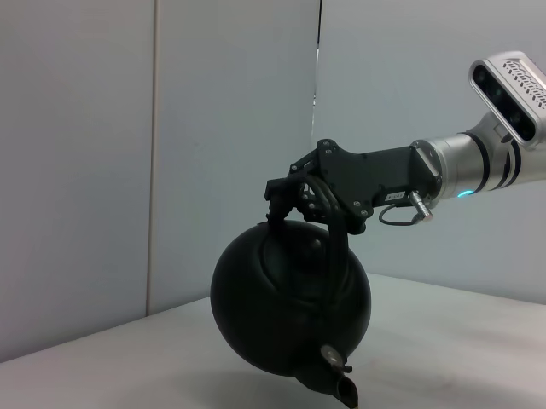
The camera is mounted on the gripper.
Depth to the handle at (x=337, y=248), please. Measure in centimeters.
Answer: Close to 36.4 cm.
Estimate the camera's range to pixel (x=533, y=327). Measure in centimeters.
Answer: It's 65.4 cm away.
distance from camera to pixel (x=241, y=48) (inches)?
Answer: Estimated at 29.0 in.
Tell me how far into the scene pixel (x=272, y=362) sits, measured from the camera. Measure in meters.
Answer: I'd say 0.364 m.
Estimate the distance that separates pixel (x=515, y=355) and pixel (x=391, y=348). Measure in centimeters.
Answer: The distance is about 13.1 cm.
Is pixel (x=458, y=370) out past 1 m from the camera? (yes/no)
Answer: no
